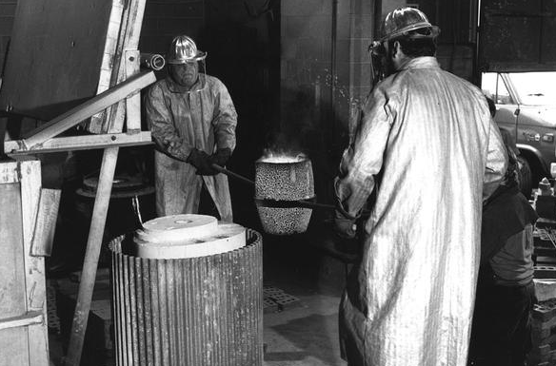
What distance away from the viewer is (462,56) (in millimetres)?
9464

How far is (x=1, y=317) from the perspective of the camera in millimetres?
3426

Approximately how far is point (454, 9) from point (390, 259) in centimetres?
689

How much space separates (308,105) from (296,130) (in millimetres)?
287

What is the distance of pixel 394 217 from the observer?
10.5ft

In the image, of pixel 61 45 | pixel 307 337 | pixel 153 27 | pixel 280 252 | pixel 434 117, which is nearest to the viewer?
pixel 434 117

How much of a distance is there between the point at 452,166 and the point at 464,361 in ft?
2.77

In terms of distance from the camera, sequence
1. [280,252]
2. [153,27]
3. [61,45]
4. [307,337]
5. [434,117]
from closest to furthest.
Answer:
[434,117] < [61,45] < [307,337] < [280,252] < [153,27]

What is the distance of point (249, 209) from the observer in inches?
346

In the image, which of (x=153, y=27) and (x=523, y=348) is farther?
(x=153, y=27)

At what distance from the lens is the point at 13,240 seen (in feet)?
11.1

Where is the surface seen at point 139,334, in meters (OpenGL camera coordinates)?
(-0.60, -0.65, -3.42)

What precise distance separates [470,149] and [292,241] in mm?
3992

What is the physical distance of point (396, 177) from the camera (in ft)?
10.5

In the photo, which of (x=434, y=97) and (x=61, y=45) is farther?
(x=61, y=45)

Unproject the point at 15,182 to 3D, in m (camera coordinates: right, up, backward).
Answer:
(-1.11, 0.00, -3.35)

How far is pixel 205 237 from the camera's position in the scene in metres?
3.56

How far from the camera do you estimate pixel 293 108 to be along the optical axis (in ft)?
25.6

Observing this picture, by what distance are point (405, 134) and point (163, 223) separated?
4.06ft

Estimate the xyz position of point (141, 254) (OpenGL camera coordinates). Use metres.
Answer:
(-0.60, -0.31, -3.46)

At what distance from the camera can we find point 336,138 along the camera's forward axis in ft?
24.2

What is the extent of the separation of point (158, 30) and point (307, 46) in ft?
7.97

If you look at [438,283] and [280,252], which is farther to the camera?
[280,252]
